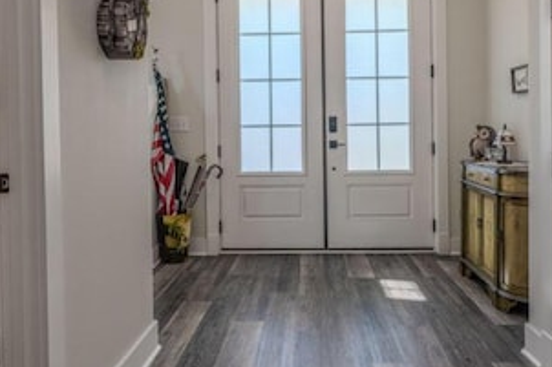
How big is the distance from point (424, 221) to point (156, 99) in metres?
2.32

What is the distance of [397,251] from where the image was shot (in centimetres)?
408

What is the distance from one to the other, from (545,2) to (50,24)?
6.01ft

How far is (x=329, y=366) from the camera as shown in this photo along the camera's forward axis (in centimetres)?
223

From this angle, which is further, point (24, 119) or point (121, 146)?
point (121, 146)

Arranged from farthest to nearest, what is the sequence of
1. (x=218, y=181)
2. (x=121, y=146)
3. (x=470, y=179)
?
1. (x=218, y=181)
2. (x=470, y=179)
3. (x=121, y=146)

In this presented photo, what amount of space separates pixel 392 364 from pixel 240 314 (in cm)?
91

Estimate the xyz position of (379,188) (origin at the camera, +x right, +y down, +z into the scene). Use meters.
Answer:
(0.83, 0.03, 4.03)

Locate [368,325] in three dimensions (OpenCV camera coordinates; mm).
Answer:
(474, 712, 2642)

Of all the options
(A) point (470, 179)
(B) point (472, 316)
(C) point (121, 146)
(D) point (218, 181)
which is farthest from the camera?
(D) point (218, 181)

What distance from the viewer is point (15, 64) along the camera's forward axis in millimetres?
1354

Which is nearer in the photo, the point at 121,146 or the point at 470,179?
the point at 121,146

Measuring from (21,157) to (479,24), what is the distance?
11.6 feet

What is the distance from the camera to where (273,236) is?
4134 millimetres

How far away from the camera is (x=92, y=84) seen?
1754 millimetres

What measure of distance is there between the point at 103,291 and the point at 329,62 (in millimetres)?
2651

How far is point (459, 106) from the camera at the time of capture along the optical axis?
3.88m

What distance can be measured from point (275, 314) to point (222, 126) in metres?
1.74

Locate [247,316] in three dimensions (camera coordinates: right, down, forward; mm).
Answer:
(-148, 702, 2801)

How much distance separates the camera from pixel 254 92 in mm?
3988

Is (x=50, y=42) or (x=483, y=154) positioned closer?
(x=50, y=42)

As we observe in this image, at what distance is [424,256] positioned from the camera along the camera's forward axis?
3943mm

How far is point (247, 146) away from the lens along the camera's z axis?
13.3 ft
